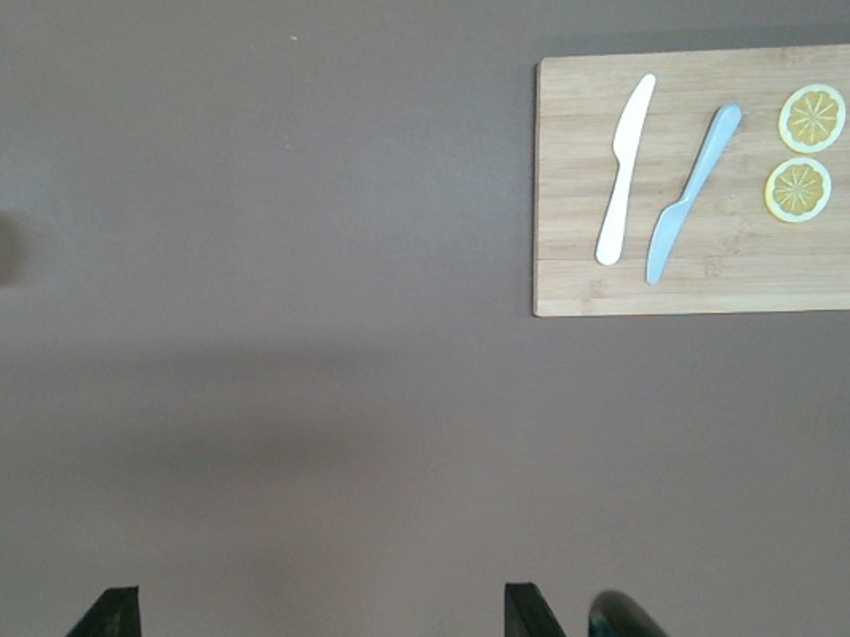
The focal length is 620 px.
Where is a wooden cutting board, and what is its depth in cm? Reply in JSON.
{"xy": [737, 259], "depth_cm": 59.0}
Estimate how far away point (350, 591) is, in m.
0.68
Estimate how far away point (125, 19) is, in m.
0.58
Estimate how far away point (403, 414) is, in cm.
64.2
